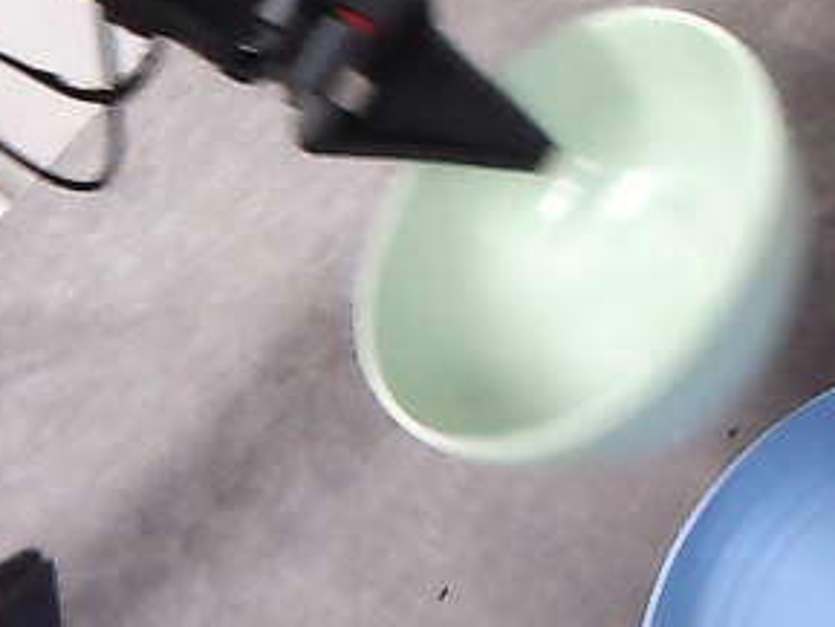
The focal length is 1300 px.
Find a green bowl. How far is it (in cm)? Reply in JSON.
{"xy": [585, 307], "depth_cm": 42.2}
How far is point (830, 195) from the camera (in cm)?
49.3
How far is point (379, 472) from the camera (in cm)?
52.5
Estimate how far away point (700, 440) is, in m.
0.46
